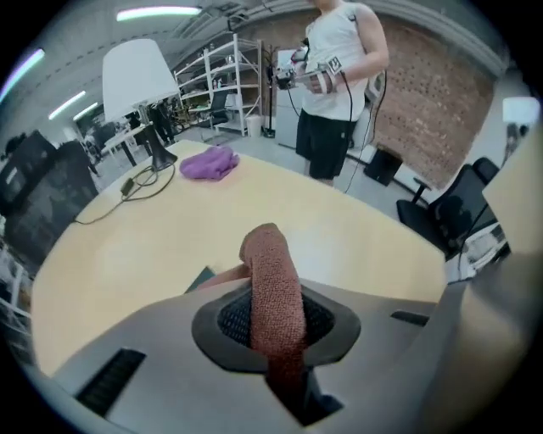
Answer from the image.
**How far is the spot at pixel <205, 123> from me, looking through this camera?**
202.2 cm from the camera.

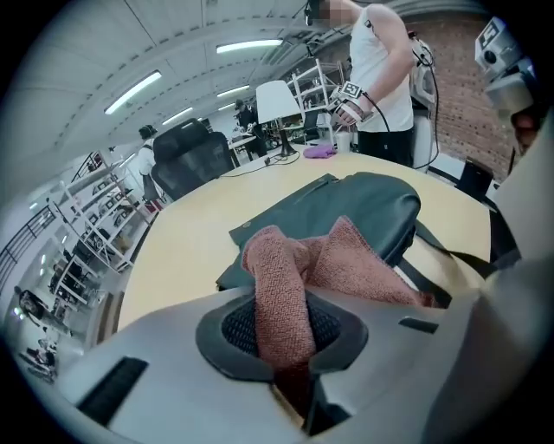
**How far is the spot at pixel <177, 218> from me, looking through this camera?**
49.3 cm from the camera.

